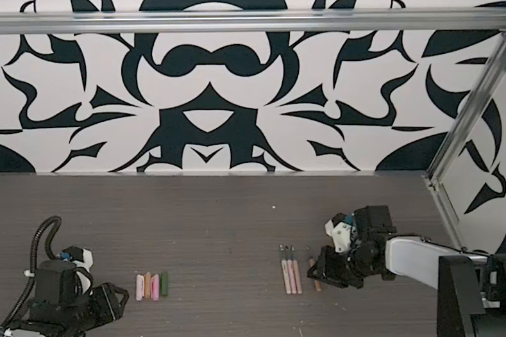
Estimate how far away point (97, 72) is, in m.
1.058
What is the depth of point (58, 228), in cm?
77.3
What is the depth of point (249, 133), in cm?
117.8
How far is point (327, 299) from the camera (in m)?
1.019
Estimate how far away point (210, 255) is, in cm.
108.9
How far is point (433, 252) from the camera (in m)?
0.663
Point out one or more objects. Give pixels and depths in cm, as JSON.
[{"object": "green pen beige body", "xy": [285, 265], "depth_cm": 104.6}]
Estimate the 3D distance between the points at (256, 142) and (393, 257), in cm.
54.1
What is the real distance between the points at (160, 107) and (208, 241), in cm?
33.0
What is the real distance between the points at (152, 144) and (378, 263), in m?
0.623
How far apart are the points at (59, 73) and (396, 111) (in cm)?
77.4
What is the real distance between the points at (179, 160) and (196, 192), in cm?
9.4
